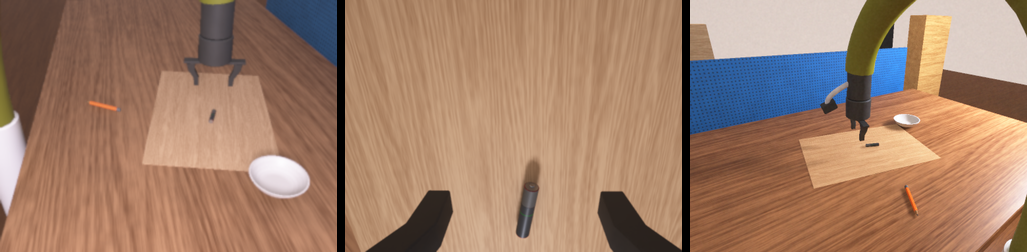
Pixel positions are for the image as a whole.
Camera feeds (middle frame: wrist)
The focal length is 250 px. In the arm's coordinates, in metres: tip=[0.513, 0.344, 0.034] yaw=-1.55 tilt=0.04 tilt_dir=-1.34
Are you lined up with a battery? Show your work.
Battery: pixel (526, 209)
Going straight down, the gripper lands at: (521, 142)
Error right in the image ≈ 0.003 m
Error up in the image ≈ -0.048 m
Image right, in the arm's axes = (cos(yaw), sin(yaw)) = (cos(-1.55), sin(-1.55)) = (0.021, -1.000)
Image up, in the arm's axes = (-sin(yaw), cos(yaw)) = (1.000, 0.021)
Move = error right × image right + error up × image up = 0.003 × (0.021, -1.000) + (-0.048) × (1.000, 0.021) = (-0.048, -0.004) m
Goal = tip + move = (0.513, 0.344) + (-0.048, -0.004) = (0.465, 0.340) m
Length of the move = √((-0.048)² + (-0.004)²) = 0.048 m
Lined up (within 0.02 m)? 0.048 ≥ 0.02, so no
